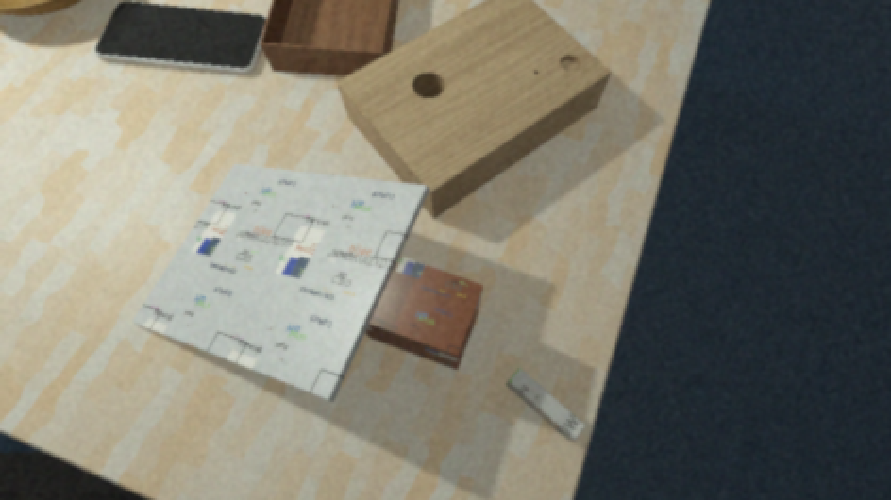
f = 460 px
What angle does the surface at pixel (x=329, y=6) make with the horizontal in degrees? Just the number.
0
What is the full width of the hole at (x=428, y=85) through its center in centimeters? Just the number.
2.7
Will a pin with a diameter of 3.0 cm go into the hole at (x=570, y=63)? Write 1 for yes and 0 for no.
0
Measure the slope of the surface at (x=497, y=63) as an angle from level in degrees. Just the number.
0
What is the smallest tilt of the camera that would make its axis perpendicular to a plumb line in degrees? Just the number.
68
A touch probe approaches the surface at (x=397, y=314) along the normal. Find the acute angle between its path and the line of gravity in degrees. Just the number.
0
